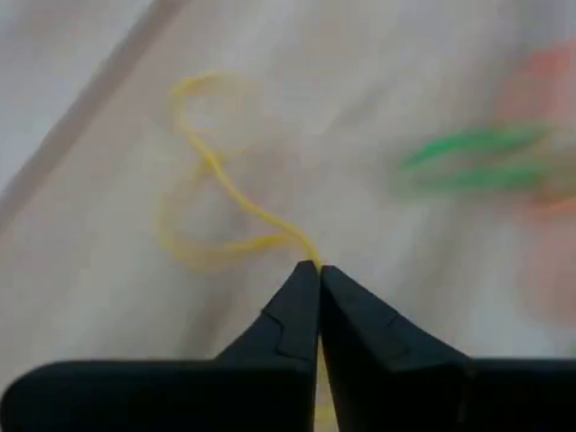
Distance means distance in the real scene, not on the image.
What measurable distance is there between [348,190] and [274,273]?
39 mm

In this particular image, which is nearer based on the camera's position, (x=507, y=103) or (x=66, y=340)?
(x=66, y=340)

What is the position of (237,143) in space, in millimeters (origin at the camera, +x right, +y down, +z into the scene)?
(-18, -26, 137)

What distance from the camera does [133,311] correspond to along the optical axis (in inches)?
4.70

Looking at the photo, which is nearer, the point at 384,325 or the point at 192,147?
the point at 384,325

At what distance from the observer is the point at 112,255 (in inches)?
4.85

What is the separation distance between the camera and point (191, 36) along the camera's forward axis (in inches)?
5.76

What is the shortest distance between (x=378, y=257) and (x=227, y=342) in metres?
0.06

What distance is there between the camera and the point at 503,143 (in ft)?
0.49

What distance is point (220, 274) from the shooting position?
0.410ft

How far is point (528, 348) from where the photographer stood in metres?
0.13

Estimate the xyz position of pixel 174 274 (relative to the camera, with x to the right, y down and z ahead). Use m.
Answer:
(-0.036, 0.019, 0.124)

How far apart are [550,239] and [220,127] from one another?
0.411 ft

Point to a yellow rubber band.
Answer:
(213, 191)

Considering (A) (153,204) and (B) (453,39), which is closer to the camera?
(A) (153,204)

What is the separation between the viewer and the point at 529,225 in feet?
0.46

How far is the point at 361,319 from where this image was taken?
7.2 centimetres

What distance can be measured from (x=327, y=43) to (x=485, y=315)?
115 mm
